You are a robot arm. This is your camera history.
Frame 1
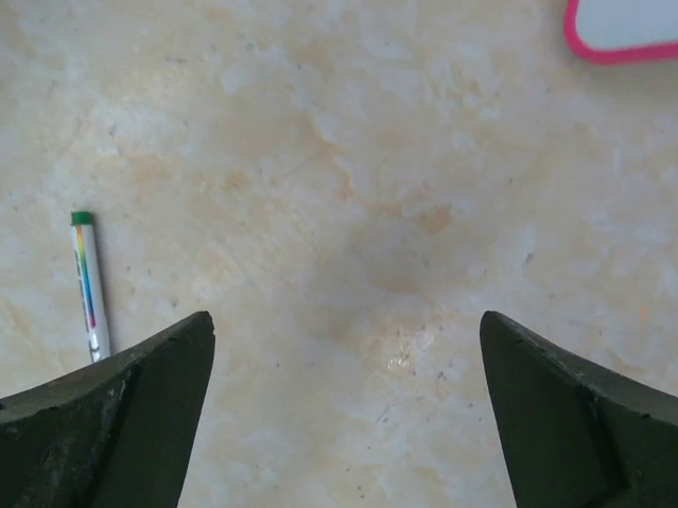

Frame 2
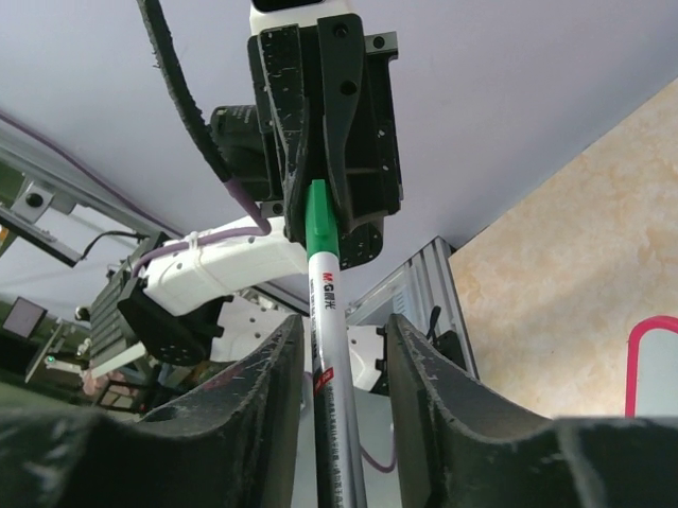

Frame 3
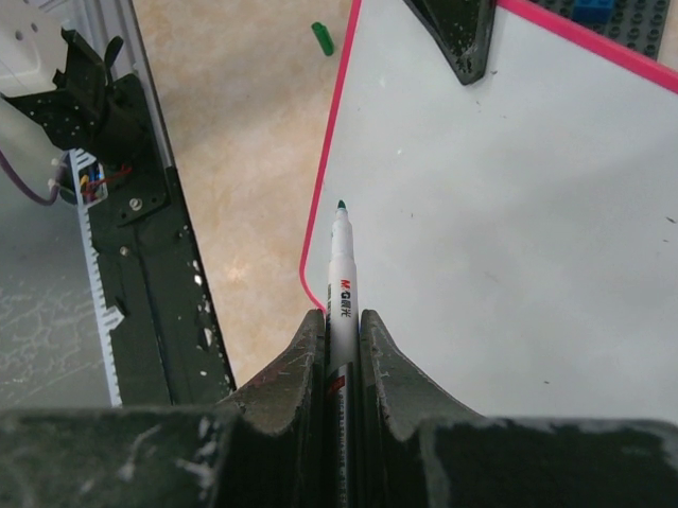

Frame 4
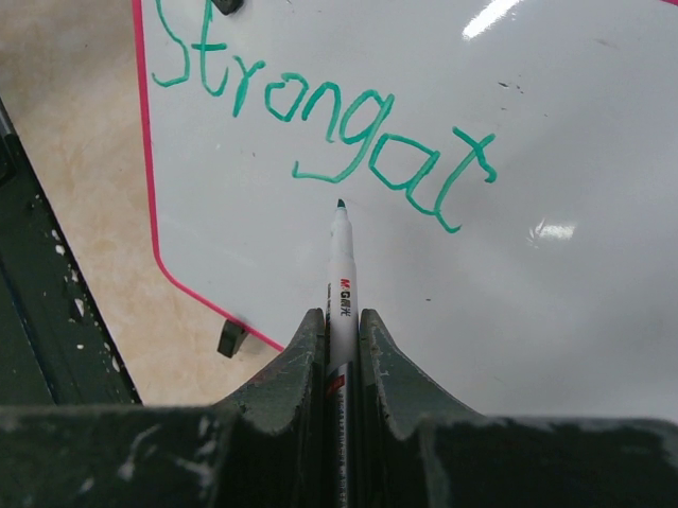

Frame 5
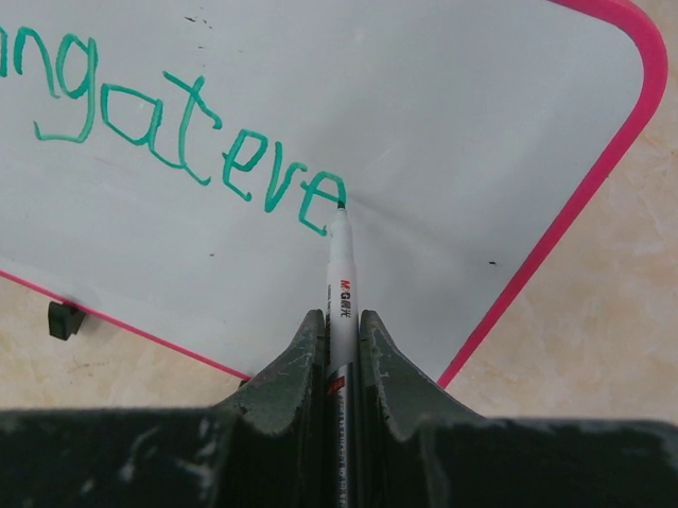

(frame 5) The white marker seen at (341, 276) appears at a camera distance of five inches.
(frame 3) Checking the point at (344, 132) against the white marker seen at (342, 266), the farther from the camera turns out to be the point at (344, 132).
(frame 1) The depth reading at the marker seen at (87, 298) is ten inches.
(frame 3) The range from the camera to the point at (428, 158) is ten inches.
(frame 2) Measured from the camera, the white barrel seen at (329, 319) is five inches away.
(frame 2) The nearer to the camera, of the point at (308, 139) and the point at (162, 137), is the point at (308, 139).
